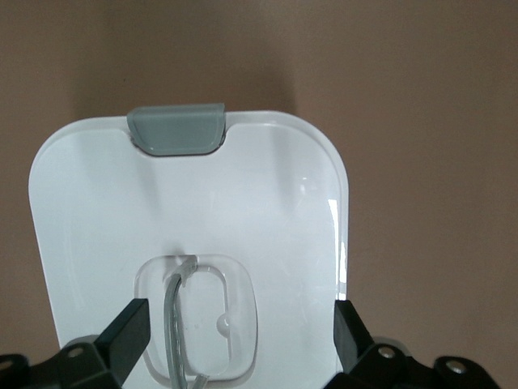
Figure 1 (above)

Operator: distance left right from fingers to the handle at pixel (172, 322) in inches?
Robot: 2.3 left
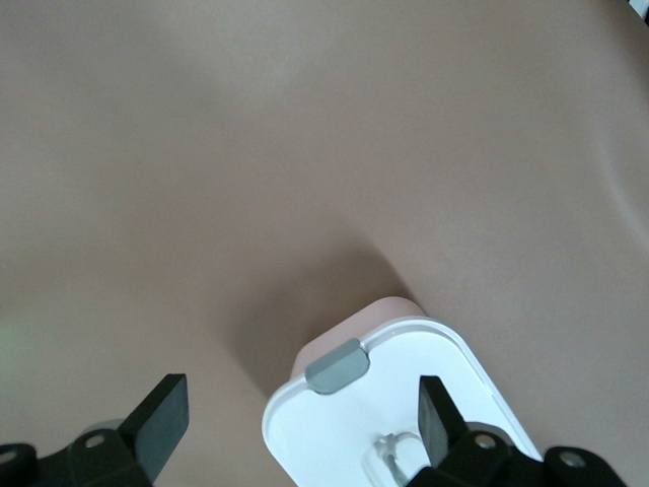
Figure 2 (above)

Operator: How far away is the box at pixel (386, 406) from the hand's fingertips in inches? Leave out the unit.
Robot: 10.5
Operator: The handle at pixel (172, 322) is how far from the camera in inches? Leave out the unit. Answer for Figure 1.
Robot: 9.4
